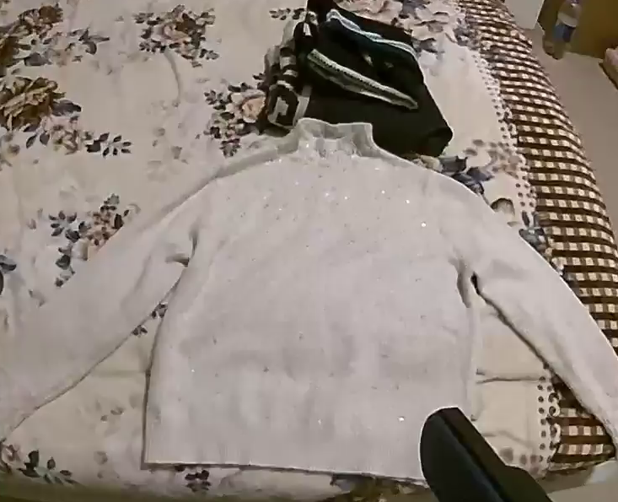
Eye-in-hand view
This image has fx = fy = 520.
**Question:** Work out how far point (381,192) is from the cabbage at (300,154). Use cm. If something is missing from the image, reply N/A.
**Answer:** N/A

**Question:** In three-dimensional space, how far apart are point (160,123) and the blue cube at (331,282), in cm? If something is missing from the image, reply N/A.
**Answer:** N/A

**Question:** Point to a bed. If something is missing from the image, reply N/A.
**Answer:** (116,42)

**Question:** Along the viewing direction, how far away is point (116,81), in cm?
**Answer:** 88.5

